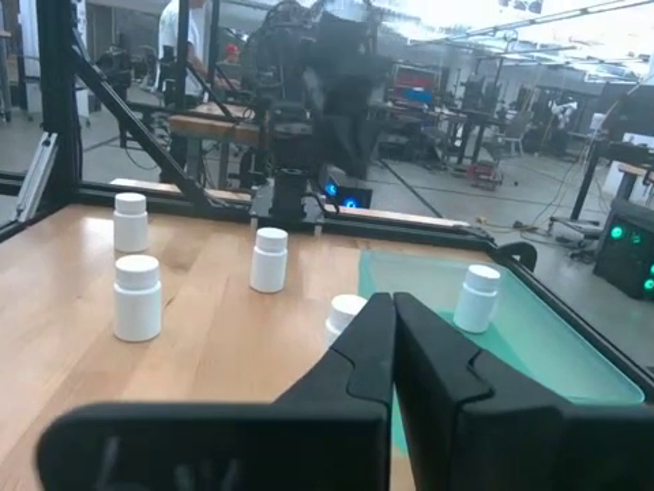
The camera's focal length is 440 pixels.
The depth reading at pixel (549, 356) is 46.5 centimetres.
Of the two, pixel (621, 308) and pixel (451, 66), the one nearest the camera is pixel (621, 308).
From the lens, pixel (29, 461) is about 26.5 centimetres away.
